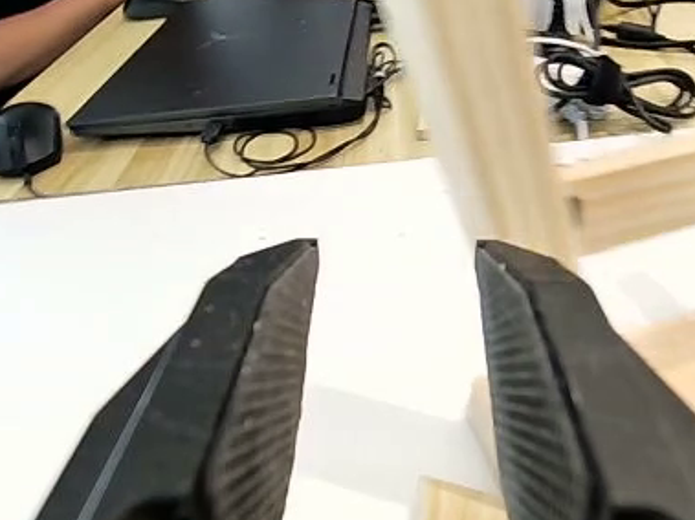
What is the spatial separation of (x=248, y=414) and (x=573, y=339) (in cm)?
3.8

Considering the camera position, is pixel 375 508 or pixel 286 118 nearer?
pixel 375 508

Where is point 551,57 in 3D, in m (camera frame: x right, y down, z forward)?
(0.153, -0.152, 0.400)

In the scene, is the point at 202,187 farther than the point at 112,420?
Yes

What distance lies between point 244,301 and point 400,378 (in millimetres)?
190

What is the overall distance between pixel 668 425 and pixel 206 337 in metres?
0.05

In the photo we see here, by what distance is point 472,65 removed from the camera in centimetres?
10.2

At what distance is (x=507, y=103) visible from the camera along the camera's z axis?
105mm

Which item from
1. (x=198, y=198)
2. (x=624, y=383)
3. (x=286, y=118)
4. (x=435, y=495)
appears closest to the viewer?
(x=624, y=383)

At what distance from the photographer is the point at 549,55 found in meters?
0.41

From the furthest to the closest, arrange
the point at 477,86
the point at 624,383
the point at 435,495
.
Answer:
1. the point at 435,495
2. the point at 477,86
3. the point at 624,383

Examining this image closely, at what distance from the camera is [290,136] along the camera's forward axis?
17.59 inches

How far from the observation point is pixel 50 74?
637 millimetres

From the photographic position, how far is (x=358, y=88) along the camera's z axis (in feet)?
1.48

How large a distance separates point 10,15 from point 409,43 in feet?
3.00

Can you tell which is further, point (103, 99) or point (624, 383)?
point (103, 99)

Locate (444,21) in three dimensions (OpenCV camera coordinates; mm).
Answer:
(18, -44, 99)

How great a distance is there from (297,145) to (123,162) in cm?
13.3

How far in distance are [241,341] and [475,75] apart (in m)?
0.07

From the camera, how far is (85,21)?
79.8cm

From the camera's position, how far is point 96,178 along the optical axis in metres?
0.43

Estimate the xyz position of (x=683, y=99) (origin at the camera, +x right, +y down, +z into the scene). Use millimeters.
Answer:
(258, -124, 403)

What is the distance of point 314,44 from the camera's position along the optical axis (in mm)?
525
